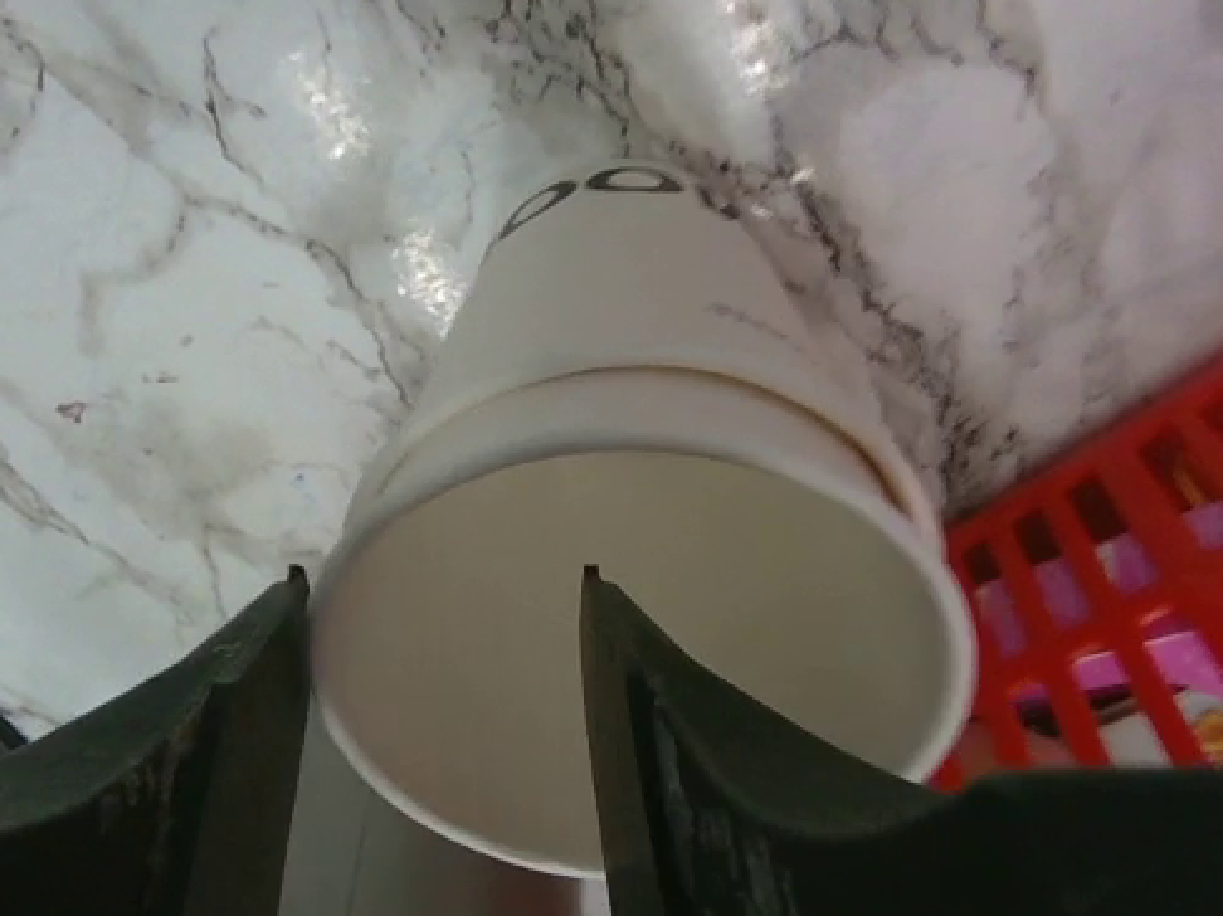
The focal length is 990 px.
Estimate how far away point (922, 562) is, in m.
0.114
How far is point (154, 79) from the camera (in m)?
0.217
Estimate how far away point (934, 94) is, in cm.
20.7
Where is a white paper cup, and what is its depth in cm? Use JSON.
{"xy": [632, 411], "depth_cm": 11.3}
